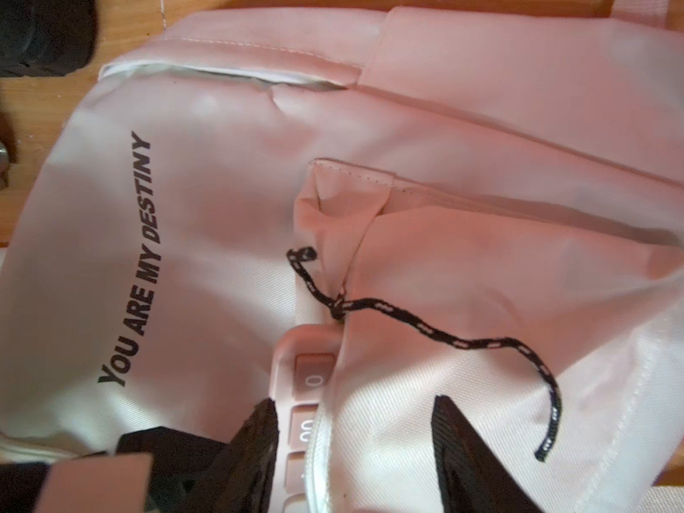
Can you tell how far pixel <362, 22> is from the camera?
14.8 cm.

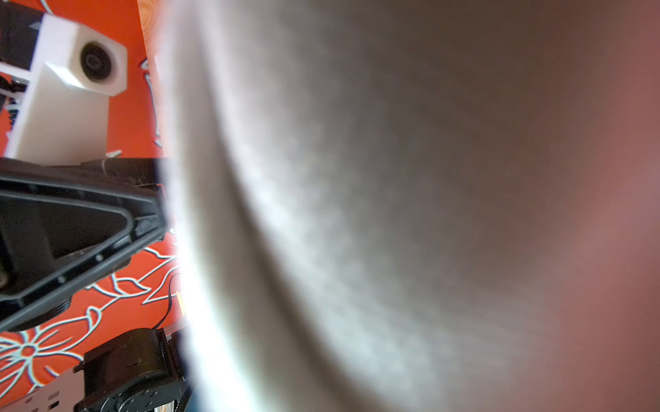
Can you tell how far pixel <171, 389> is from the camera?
28.3 cm.

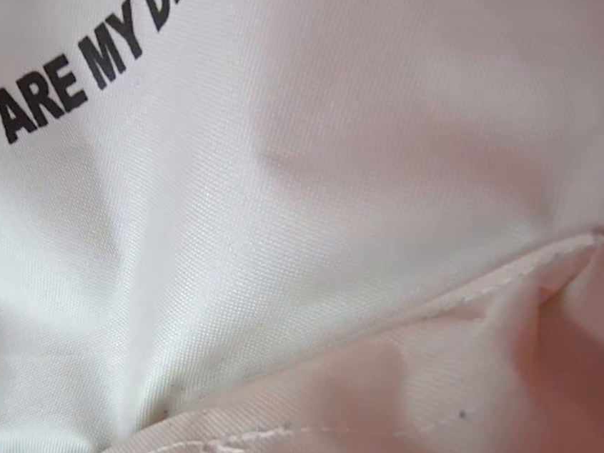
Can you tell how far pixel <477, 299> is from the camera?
12.9 cm.

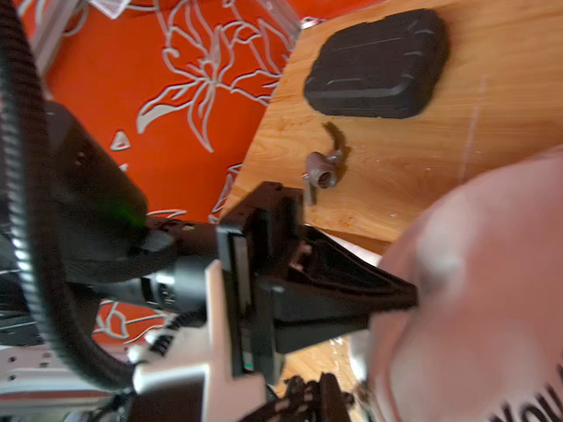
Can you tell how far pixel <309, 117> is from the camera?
65.2 cm.

